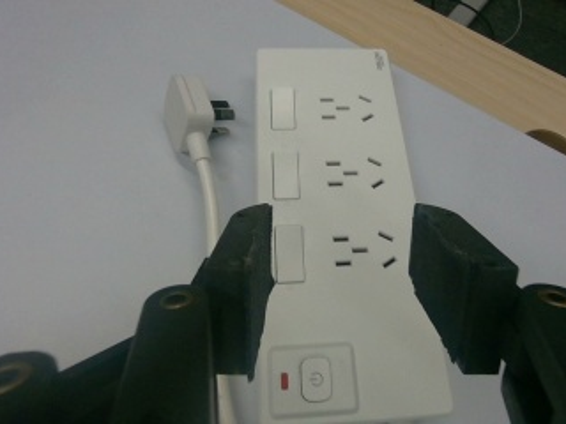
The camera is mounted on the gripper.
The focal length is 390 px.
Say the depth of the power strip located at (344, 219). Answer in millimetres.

~197 millimetres.

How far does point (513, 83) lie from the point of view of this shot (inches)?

~11.7 inches.

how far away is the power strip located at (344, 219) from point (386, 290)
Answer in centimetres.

~4.1 centimetres.

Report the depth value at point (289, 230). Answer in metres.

~0.194 metres.

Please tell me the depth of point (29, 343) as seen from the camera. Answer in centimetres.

~19.4 centimetres.

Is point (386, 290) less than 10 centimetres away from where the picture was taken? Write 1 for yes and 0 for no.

0

